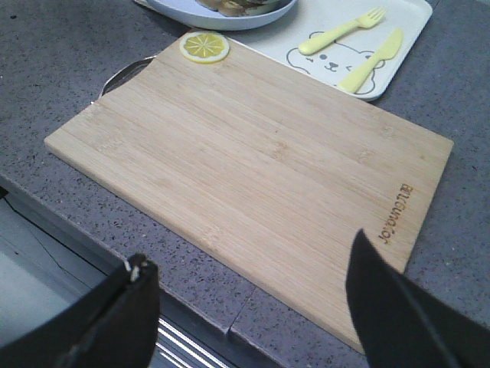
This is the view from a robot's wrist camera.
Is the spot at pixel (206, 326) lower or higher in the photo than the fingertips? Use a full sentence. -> The spot at pixel (206, 326) is lower in the photo.
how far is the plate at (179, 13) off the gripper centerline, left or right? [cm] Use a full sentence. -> Lining my fingers up with the plate at (179, 13) takes a sideways move of 8.2 centimeters to the left.
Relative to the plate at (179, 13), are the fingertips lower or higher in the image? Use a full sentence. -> In the image, the fingertips appear lower than the plate at (179, 13).
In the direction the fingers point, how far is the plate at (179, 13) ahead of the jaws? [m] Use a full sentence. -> The remaining forward travel before the fingers are even with the plate at (179, 13) is 0.398 meters.
